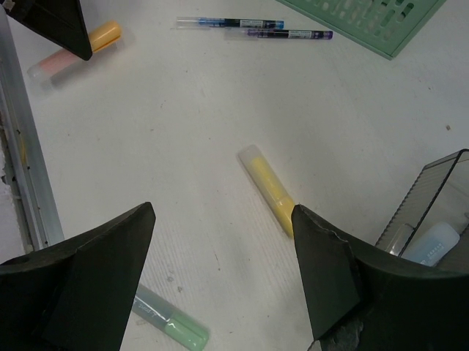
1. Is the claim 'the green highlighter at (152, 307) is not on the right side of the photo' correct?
yes
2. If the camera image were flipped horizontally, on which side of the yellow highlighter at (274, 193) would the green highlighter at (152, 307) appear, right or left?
right
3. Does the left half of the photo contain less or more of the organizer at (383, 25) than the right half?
less
